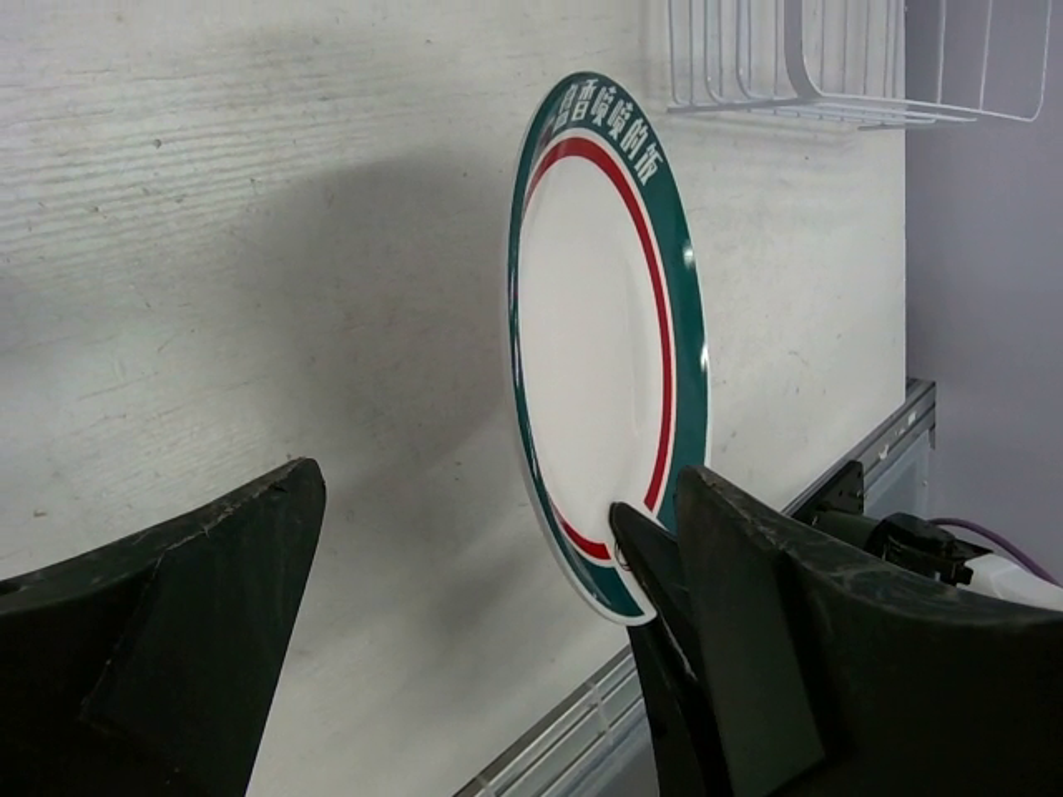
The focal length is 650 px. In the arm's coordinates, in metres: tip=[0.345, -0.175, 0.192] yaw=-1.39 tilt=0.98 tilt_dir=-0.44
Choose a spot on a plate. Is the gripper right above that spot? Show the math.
Plate: at (607, 361)
Going straight down, the gripper lands at: (245, 398)
Gap right in the image ≈ 0.118 m
Gap up in the image ≈ 0.016 m
Image right, in the arm's axes = (cos(yaw), sin(yaw)) = (cos(-1.39), sin(-1.39)) = (0.180, -0.984)
Image up, in the arm's axes = (-sin(yaw), cos(yaw)) = (0.984, 0.180)
Move = gap right * image right + gap up * image up = 0.118 * (0.180, -0.984) + 0.016 * (0.984, 0.180) = (0.037, -0.113) m
Target = tip + move = (0.345, -0.175) + (0.037, -0.113) = (0.382, -0.288) m
Distance to move = sqrt(0.037^2 + (-0.113)^2) = 0.119 m
Lined up (within 0.02 m)? 0.119 >= 0.02, so no
